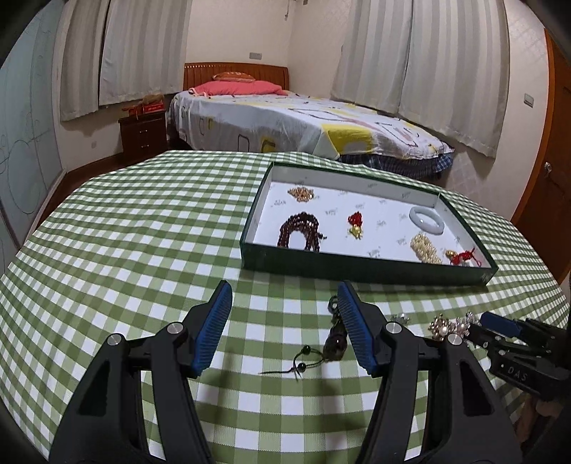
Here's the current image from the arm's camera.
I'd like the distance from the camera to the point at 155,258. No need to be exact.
20cm
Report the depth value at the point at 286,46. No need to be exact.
213cm
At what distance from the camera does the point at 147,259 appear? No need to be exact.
20cm
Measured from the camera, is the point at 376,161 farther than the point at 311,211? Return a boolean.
true
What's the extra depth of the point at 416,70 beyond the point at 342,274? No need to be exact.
96cm
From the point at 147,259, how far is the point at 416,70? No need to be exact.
201cm
